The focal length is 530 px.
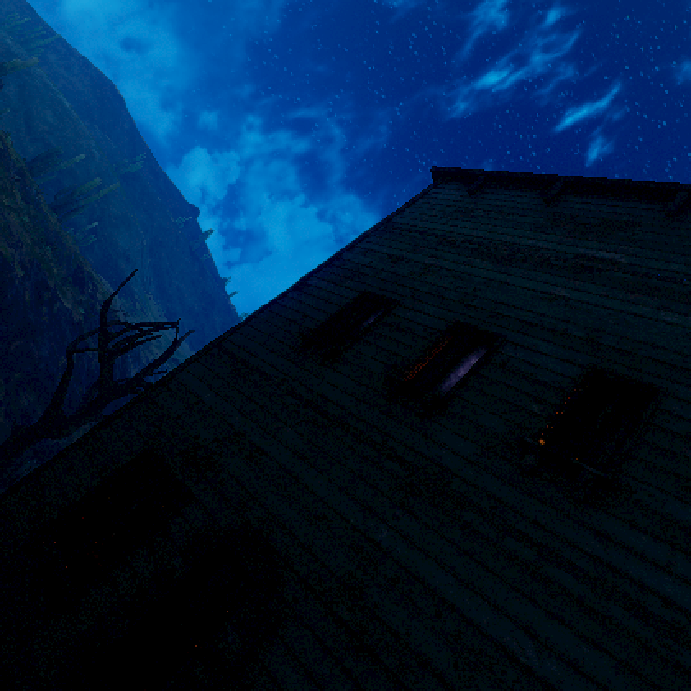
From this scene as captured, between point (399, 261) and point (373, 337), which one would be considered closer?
point (373, 337)

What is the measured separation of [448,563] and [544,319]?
11.1ft

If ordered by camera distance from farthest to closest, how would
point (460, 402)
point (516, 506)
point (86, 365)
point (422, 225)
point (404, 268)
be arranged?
point (86, 365)
point (422, 225)
point (404, 268)
point (460, 402)
point (516, 506)

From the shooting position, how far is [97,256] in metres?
56.1

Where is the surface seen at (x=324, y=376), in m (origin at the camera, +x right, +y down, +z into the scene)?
(-0.26, 0.40, 7.37)

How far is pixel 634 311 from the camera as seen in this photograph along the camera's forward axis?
6.15 m

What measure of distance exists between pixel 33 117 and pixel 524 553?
65112 mm

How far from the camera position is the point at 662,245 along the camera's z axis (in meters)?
6.90

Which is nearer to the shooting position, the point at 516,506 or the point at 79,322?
the point at 516,506

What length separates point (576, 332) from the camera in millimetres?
6239

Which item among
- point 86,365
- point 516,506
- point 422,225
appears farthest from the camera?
point 86,365

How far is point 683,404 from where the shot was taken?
16.3 feet

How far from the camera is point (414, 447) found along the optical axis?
5.85 m

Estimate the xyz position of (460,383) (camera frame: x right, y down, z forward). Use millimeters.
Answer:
(1397, 440, 6269)

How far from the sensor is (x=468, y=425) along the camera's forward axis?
580 cm

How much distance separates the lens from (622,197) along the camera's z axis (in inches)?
321

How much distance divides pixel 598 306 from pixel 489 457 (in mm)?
2641

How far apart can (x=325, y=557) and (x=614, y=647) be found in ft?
8.40

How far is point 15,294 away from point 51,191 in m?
34.6

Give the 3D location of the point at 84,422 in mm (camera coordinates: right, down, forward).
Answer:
(-7044, 2018, 15614)

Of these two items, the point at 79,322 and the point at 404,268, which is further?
the point at 79,322

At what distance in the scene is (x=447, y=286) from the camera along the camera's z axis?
797 centimetres

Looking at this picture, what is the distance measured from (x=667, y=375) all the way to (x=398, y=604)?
3.54 metres
